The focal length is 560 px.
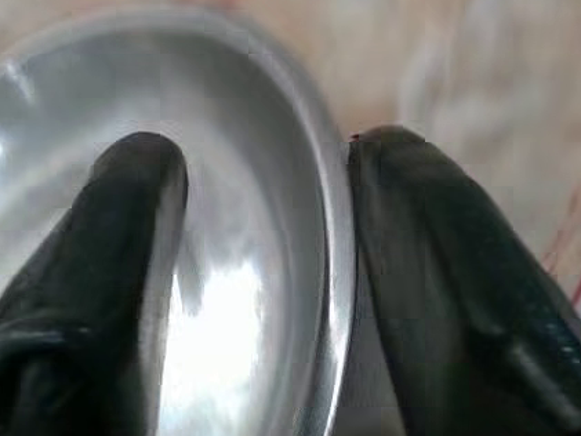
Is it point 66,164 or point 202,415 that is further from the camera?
point 66,164

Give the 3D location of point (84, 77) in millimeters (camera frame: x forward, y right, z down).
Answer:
(177, -67, -46)

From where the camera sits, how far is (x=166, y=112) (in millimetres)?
167

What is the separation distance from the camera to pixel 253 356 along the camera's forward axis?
12.9 centimetres

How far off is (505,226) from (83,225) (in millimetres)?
50

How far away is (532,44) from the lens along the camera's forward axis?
0.169 meters

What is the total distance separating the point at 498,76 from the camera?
6.62 inches

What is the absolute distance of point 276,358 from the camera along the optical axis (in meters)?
0.124

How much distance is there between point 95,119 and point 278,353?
0.104 metres

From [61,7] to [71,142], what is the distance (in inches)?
5.52

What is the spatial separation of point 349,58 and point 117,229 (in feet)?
0.472

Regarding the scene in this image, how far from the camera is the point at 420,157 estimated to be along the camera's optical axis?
0.259ft

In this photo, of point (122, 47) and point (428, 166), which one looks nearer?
point (428, 166)

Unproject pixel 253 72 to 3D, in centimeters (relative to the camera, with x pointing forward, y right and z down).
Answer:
(13.6, -0.9, -3.6)

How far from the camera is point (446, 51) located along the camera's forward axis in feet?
0.587

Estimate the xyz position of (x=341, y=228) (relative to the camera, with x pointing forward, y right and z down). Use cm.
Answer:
(9.6, 0.8, 0.2)

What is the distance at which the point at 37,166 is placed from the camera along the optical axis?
18.6 centimetres

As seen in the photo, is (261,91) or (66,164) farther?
(66,164)

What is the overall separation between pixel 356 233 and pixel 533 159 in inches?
3.23

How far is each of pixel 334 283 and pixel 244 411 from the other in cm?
4.9

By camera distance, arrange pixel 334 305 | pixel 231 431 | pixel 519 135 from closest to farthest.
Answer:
pixel 334 305 → pixel 231 431 → pixel 519 135

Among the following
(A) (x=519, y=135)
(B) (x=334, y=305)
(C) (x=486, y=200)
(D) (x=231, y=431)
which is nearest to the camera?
(C) (x=486, y=200)

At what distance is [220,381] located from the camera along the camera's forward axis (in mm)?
130
